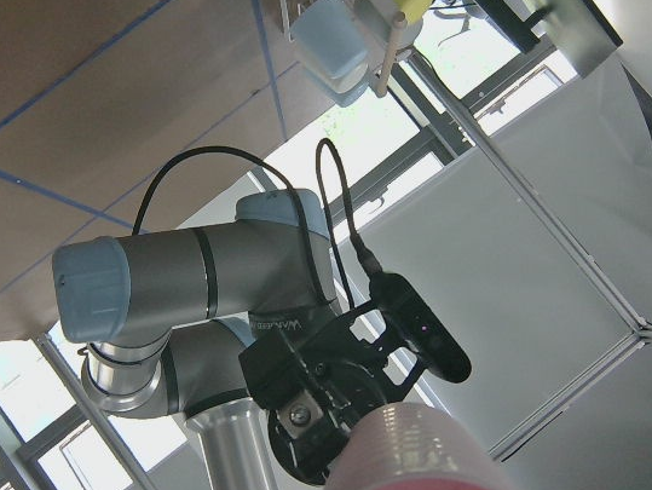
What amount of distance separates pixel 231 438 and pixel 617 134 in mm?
2807

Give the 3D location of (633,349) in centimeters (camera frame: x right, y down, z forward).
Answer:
(74.1, 25.1, 138.1)

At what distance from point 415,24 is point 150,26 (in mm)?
356

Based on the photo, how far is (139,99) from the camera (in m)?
0.765

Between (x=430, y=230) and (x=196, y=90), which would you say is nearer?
(x=196, y=90)

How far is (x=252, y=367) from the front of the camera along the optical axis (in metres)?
0.311

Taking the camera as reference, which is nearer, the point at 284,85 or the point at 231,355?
the point at 231,355

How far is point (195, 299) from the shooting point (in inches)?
17.48

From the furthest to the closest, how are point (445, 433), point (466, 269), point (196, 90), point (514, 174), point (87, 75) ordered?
1. point (466, 269)
2. point (514, 174)
3. point (196, 90)
4. point (87, 75)
5. point (445, 433)

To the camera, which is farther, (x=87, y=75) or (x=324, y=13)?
(x=324, y=13)

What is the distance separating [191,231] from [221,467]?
327mm

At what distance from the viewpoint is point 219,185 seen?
135.2 centimetres

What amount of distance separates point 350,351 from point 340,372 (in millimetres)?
21

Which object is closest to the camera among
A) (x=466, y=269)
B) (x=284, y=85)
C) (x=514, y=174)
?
(x=284, y=85)

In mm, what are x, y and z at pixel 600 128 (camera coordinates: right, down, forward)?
(1365, -578, 2849)

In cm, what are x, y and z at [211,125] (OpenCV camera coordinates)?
(-20.7, -21.6, 100.7)

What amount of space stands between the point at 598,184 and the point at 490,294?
805mm

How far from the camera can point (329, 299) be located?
0.479 metres

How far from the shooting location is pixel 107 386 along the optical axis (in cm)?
52.8

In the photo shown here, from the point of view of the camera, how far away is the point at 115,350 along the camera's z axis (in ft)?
1.546

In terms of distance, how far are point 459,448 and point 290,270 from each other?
30.1 cm

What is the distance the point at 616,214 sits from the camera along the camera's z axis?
2827mm

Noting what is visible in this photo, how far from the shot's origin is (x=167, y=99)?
32.23 inches
